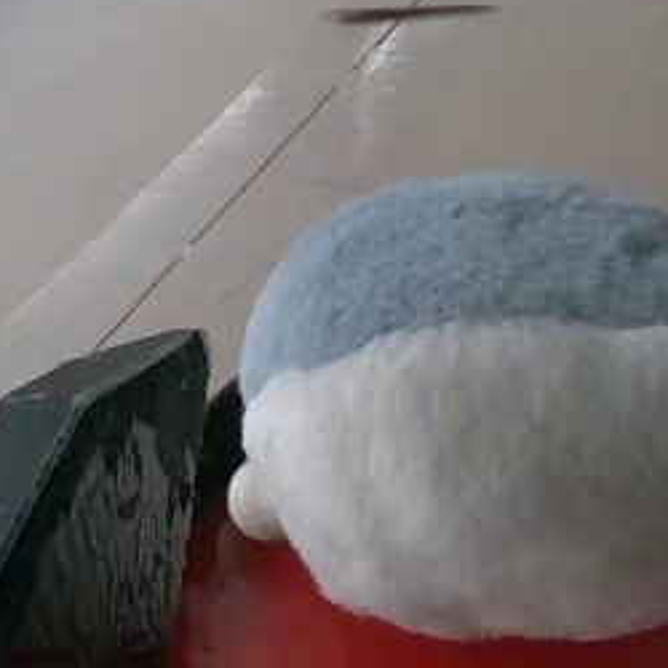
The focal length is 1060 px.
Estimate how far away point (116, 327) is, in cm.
22.5
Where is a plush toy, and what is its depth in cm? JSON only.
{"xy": [541, 418], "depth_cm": 11.6}
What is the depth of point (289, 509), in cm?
13.1
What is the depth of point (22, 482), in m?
0.067
